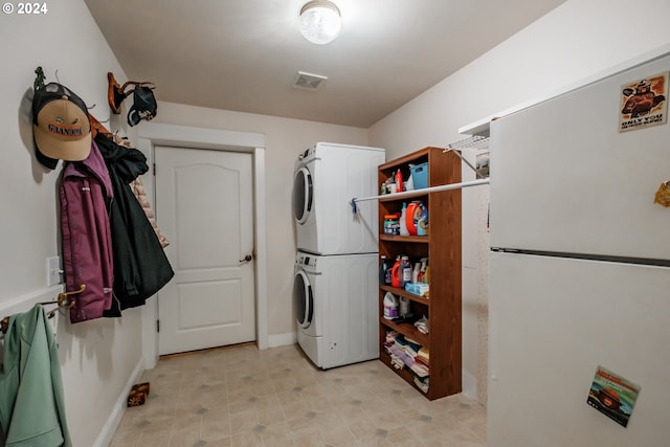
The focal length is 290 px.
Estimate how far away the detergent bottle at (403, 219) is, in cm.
240.6
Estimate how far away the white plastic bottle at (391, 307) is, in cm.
258.8
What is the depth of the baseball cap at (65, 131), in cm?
106.9
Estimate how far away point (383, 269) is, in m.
2.637
